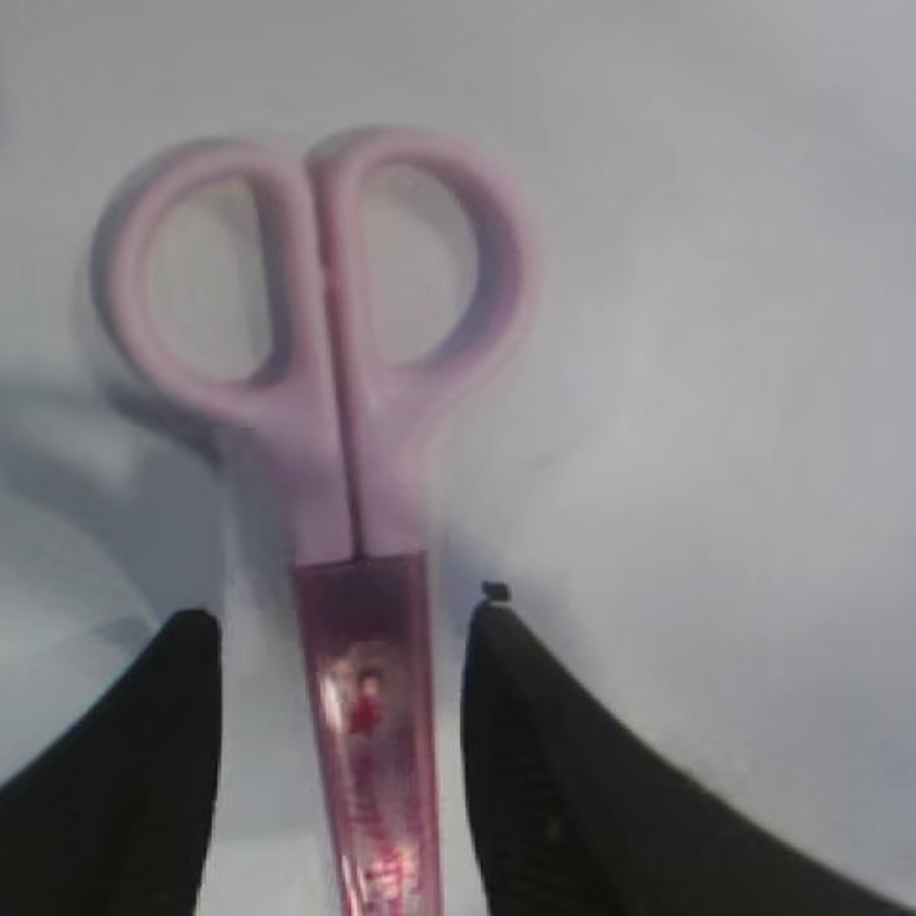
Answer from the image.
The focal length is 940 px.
Q: For this frame, decide whether the end effector is aligned with the pink scissors seen at (327, 382) to within 2 centimetres. True or false?
A: False
Q: Give me the range from the camera to the pink scissors seen at (327, 382).
A: Roughly 11.8 centimetres
